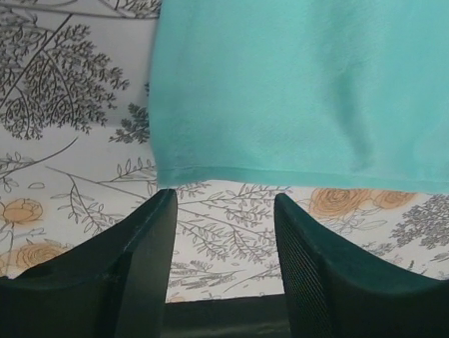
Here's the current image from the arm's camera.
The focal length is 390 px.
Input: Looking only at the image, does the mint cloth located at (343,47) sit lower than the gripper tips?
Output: no
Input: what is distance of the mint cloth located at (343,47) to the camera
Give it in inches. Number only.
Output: 6.4
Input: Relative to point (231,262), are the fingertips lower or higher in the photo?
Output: higher
